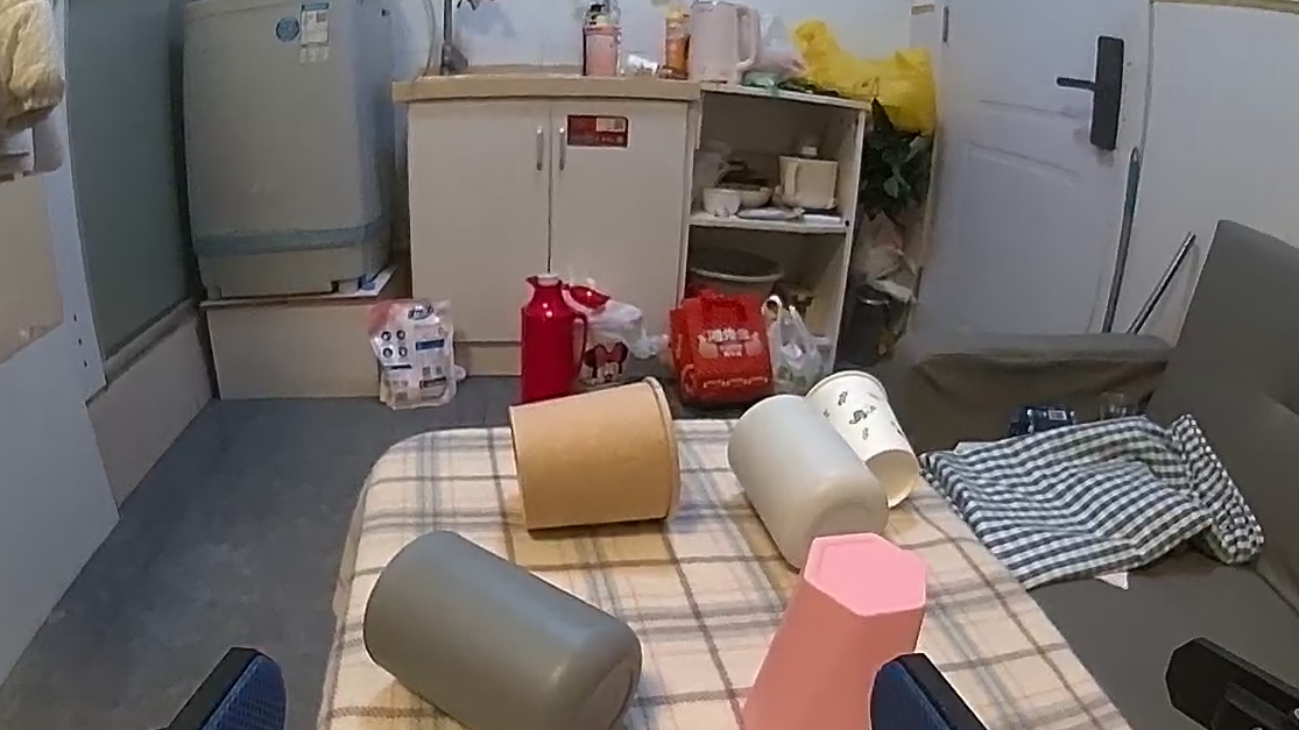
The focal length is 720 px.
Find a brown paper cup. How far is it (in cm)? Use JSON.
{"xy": [594, 452], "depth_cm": 39.9}
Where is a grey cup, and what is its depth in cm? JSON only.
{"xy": [501, 667], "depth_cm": 26.0}
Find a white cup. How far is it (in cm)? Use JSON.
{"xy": [807, 479], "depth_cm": 38.3}
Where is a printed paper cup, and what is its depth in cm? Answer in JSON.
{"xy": [866, 420], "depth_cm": 45.2}
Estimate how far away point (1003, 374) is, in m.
0.96
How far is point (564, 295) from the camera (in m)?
1.55
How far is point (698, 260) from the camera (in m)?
1.92
